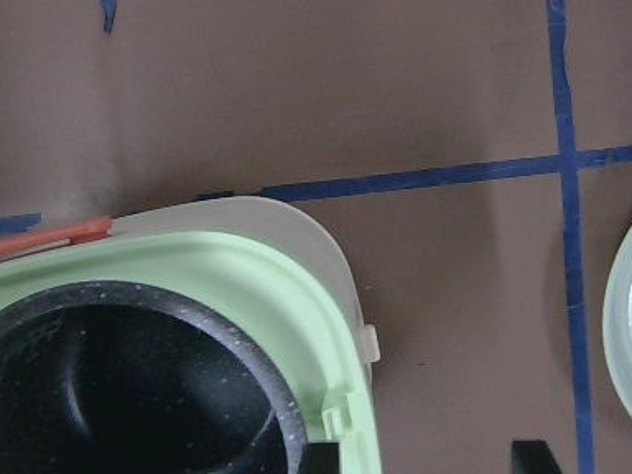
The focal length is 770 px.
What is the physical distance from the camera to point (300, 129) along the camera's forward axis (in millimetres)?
430

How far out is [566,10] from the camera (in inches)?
16.09

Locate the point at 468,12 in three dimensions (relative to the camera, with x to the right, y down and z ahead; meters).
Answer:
(0.083, -0.124, 0.412)

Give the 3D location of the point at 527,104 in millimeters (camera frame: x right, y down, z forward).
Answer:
(118, -74, 419)

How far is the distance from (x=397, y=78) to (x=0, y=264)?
23.2cm

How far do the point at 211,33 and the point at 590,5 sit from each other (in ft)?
0.685

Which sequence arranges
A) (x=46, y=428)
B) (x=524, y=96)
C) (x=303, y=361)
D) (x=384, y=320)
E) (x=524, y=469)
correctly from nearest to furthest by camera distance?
(x=524, y=469) < (x=303, y=361) < (x=46, y=428) < (x=524, y=96) < (x=384, y=320)

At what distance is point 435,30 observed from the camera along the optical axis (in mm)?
415

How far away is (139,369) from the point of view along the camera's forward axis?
1.309 ft

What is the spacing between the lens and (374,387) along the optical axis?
454 mm

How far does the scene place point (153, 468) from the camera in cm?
39.6

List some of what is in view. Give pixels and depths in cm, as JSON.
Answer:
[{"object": "empty black pot", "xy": [109, 432], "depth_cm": 39.5}]

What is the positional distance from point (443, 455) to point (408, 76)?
225 mm

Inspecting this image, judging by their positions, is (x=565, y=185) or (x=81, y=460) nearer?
(x=81, y=460)

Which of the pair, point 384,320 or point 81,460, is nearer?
point 81,460

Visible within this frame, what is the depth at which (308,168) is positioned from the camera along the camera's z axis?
1.421 ft

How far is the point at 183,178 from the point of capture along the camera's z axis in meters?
0.439

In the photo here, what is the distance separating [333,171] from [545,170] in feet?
0.395
